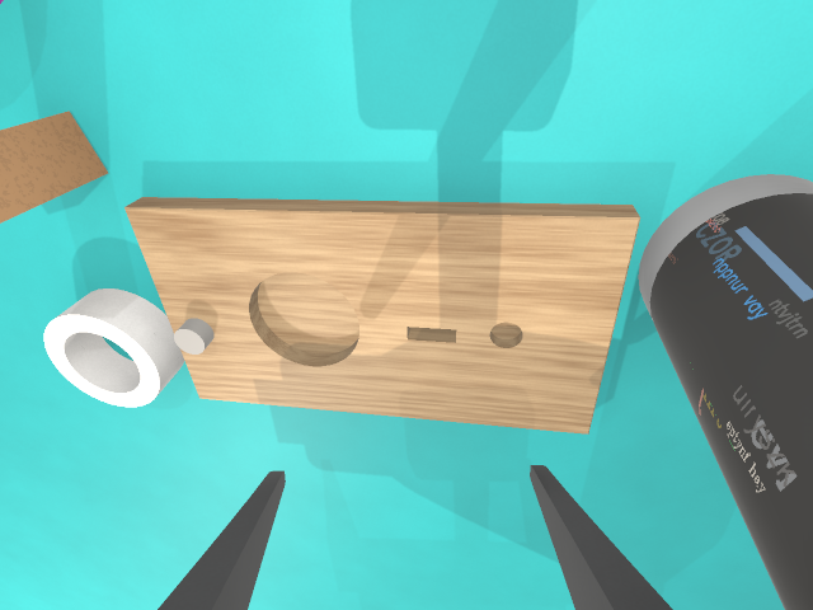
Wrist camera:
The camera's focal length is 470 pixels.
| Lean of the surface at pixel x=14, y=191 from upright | 0 degrees |
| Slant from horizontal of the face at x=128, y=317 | 90 degrees |
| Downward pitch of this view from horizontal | 55 degrees |
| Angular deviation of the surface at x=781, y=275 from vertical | 0 degrees |
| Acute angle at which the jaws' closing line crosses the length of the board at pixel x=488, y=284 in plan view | 2 degrees |
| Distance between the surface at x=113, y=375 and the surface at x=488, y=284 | 7 inches |
